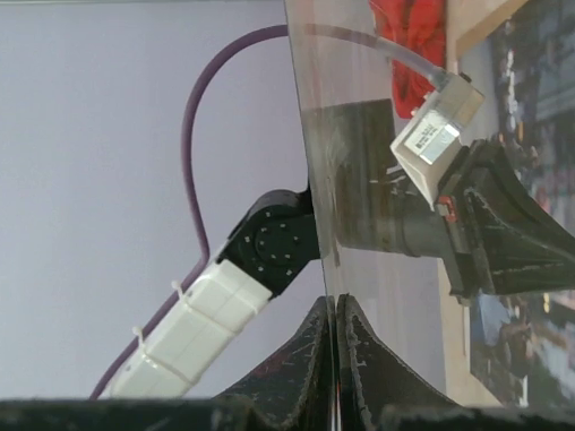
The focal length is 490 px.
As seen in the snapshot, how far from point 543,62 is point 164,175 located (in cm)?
61.1

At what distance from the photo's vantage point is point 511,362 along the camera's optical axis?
473mm

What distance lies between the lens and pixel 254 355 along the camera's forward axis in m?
0.813

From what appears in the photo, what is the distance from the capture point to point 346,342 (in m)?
0.102

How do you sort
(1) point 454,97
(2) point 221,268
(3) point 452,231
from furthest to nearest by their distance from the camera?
(2) point 221,268 → (3) point 452,231 → (1) point 454,97

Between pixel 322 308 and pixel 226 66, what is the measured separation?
0.778 metres

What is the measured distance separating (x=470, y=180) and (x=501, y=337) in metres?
0.266

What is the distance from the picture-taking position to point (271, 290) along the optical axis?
39.6cm

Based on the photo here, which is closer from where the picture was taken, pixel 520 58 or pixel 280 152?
pixel 520 58

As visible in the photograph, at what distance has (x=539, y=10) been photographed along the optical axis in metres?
0.389

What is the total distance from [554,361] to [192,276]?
31.7cm

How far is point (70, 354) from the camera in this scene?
821mm

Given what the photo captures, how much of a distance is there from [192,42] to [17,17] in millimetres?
274

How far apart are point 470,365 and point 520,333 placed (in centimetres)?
17.3

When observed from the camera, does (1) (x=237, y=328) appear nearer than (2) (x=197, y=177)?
Yes

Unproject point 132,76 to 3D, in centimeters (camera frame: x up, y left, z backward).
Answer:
(22.6, 24.8, -84.5)

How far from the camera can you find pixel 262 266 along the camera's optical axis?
391 millimetres

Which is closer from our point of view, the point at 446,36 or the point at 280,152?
the point at 446,36

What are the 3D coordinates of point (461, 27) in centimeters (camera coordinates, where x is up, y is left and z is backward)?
(23.2, -21.4, -58.8)

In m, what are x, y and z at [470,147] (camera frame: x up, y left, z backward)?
(0.046, -0.124, -0.320)

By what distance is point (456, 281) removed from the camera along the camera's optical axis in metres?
0.341

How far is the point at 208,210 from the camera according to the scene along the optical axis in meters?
0.832

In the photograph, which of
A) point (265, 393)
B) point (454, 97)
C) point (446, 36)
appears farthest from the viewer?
point (446, 36)
